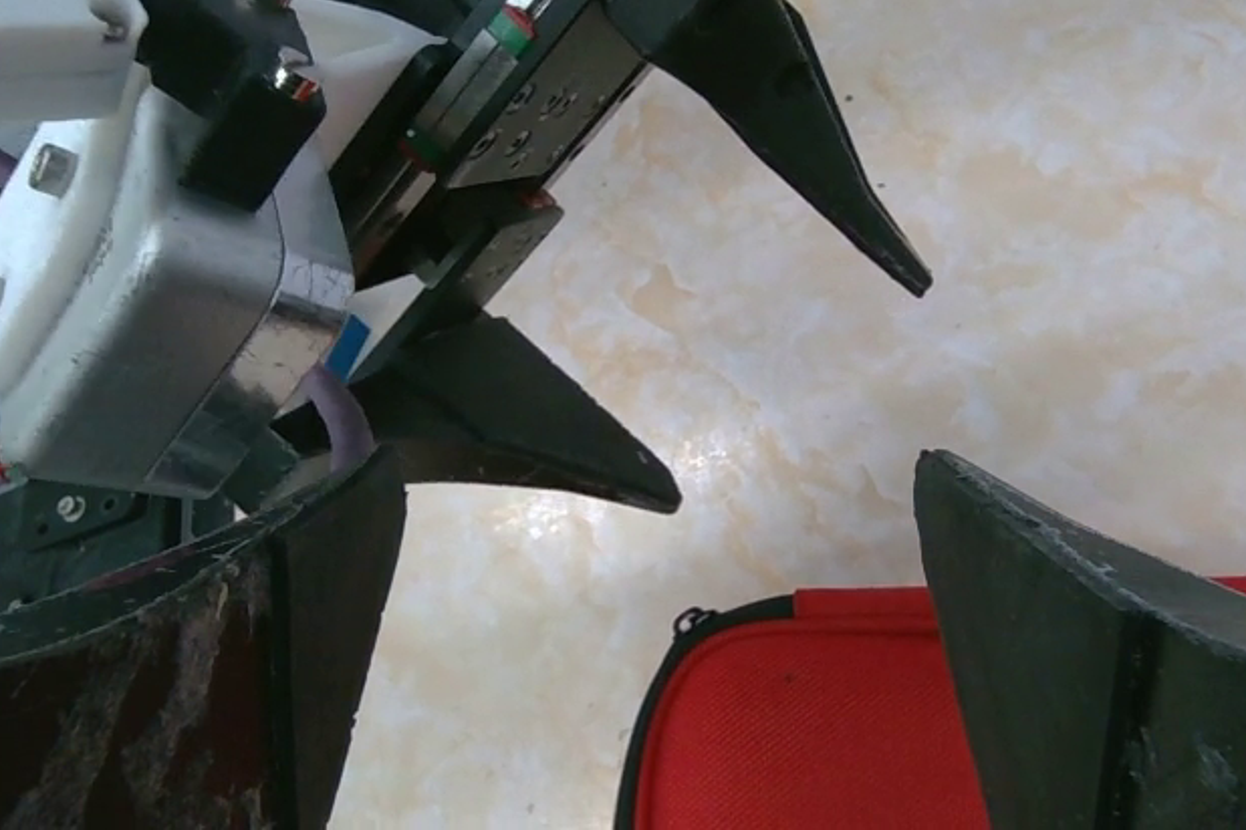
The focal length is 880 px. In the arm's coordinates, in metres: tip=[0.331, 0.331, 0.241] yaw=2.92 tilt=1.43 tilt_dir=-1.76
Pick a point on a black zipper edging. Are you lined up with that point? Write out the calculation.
Black zipper edging: pixel (700, 623)
Spot straight below the gripper: (760, 650)
Error right in the image ≈ -0.018 m
Error up in the image ≈ 0.009 m
Image right, in the arm's axes = (cos(yaw), sin(yaw)) = (cos(2.92), sin(2.92)) = (-0.976, 0.220)
Image up, in the arm's axes = (-sin(yaw), cos(yaw)) = (-0.220, -0.976)
Move = error right * image right + error up * image up = -0.018 * (-0.976, 0.220) + 0.009 * (-0.220, -0.976) = (0.016, -0.013) m
New position = tip + move = (0.331, 0.331) + (0.016, -0.013) = (0.347, 0.318) m
Length of the move = sqrt(0.016^2 + (-0.013)^2) = 0.021 m
Lined up (within 0.02 m)? 0.021 >= 0.02, so no
